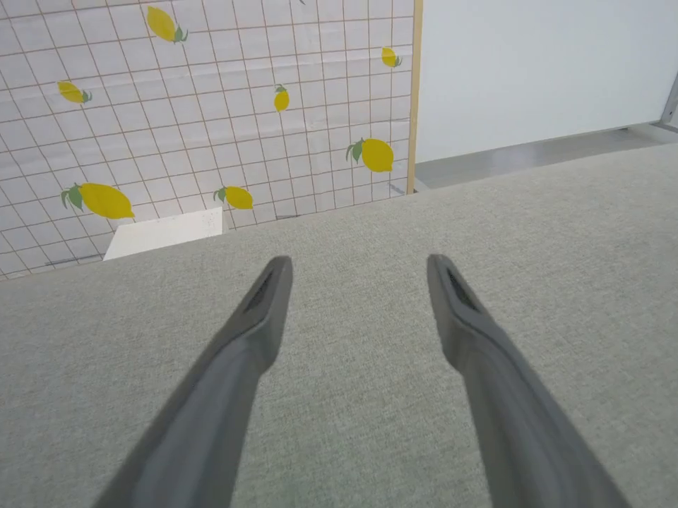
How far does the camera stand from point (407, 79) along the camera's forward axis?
731 millimetres

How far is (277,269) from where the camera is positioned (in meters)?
0.097

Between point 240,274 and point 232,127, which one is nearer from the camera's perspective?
point 240,274

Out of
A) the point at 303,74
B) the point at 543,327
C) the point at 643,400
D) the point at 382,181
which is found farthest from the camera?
the point at 382,181

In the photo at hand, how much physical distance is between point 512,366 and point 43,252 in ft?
3.087

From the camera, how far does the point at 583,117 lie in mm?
1151

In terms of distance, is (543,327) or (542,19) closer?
(543,327)

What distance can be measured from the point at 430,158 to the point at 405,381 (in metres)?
1.015

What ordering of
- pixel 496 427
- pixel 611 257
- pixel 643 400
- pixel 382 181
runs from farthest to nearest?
1. pixel 382 181
2. pixel 611 257
3. pixel 643 400
4. pixel 496 427

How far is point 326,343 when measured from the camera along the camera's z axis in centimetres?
18.1

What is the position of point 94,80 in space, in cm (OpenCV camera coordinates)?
(-42.5, -30.2, 57.7)

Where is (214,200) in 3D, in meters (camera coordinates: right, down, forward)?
(-0.279, -0.120, 0.769)

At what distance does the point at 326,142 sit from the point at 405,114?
19.5 centimetres

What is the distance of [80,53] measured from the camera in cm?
55.0

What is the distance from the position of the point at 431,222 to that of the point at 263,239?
5.37 inches

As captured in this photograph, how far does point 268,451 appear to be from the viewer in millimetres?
140

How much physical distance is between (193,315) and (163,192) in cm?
61.7

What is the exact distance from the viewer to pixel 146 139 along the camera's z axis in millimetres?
657

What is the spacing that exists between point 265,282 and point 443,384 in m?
0.106

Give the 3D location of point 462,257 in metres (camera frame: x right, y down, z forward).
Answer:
(0.084, 0.002, 0.232)

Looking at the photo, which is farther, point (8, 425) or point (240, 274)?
point (240, 274)

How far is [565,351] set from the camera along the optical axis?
0.543 ft

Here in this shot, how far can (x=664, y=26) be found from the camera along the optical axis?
1.027 meters
